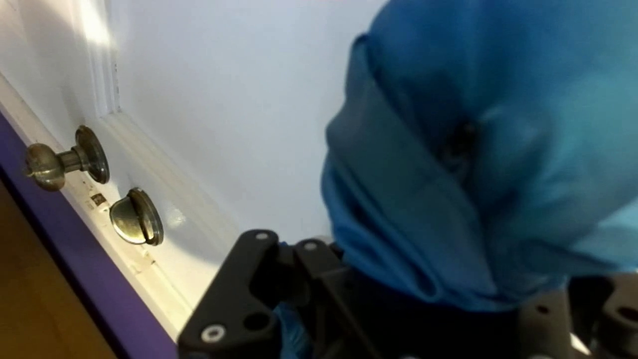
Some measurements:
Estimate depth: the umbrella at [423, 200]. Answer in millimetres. The umbrella at [423, 200] appears at a camera distance of 92 millimetres.
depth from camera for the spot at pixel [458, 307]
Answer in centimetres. In camera coordinates, the spot at pixel [458, 307] has a depth of 9.6 centimetres.
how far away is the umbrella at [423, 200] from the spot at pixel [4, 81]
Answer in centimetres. The 3D distance between the spot at pixel [4, 81] and the umbrella at [423, 200] comes to 76.2 centimetres.
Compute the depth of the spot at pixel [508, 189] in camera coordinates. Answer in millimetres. The spot at pixel [508, 189] is at a depth of 84 millimetres.
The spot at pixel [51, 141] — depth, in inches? The estimated depth of the spot at pixel [51, 141] from the camera is 20.5 inches.
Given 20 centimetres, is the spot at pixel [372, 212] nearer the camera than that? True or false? True
